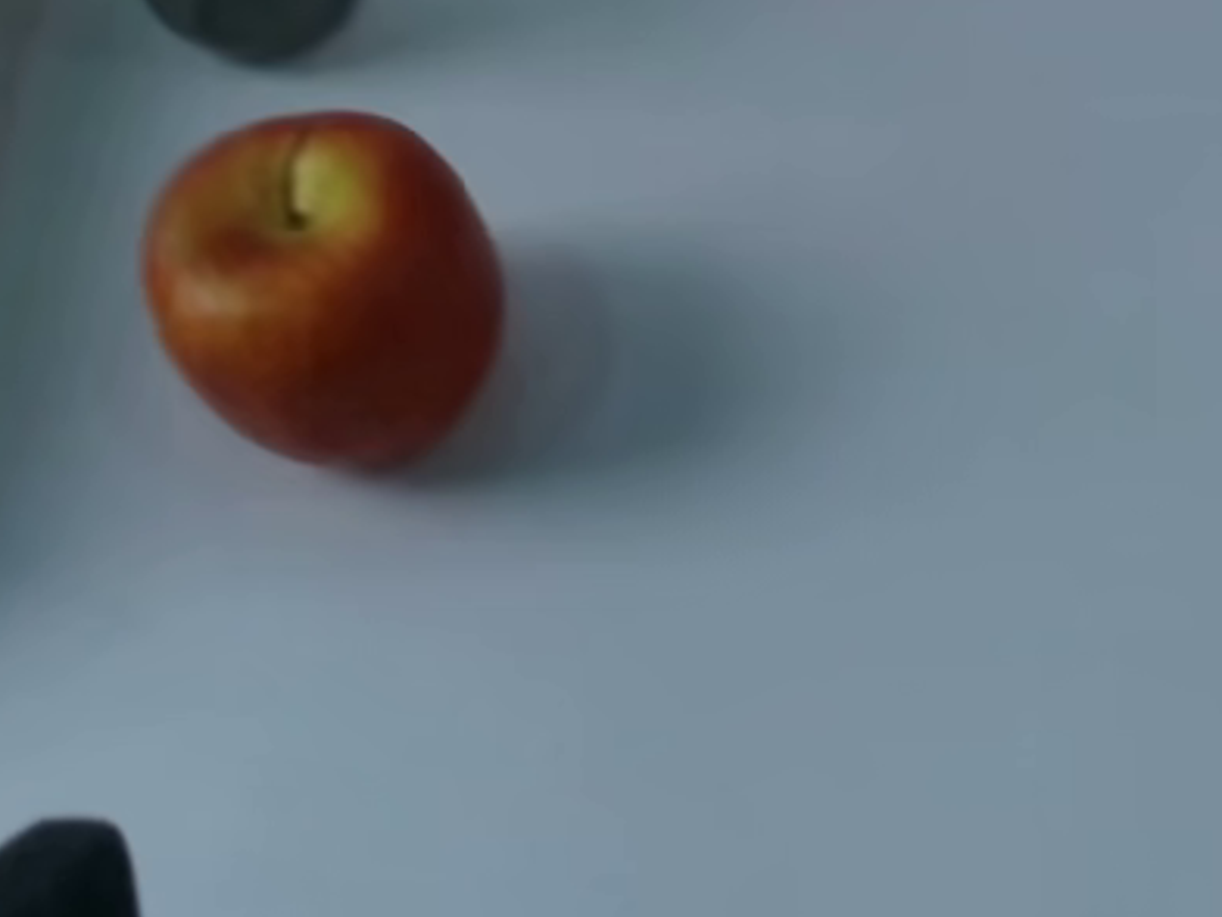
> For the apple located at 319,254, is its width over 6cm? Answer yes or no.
Yes.
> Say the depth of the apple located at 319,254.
40.9cm.
